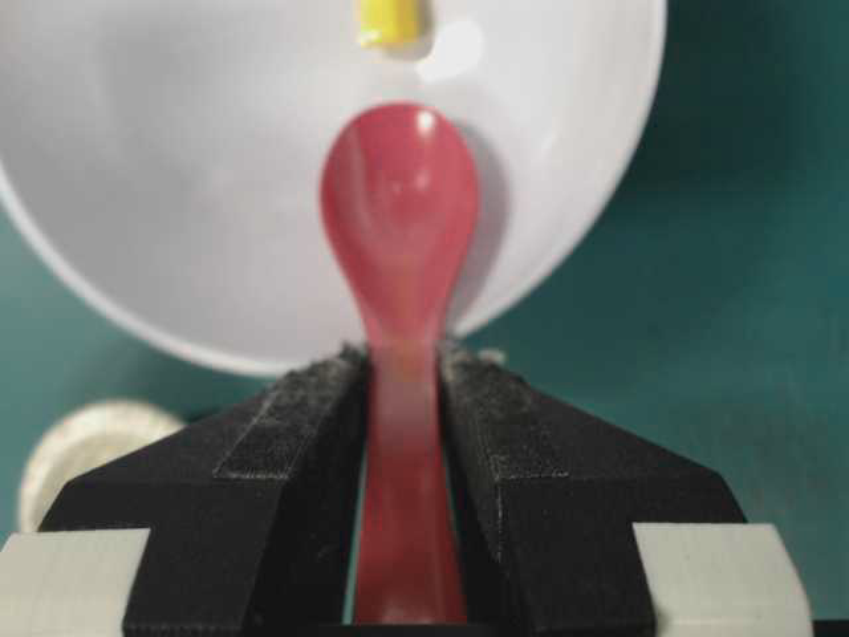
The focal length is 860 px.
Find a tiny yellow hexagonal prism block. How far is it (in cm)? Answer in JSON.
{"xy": [389, 20], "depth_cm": 23.8}
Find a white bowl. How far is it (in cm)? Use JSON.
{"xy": [171, 199], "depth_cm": 23.5}
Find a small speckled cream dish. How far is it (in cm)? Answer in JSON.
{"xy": [92, 445], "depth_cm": 25.2}
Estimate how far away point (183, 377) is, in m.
0.269
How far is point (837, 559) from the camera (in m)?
0.243
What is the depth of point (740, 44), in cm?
23.7
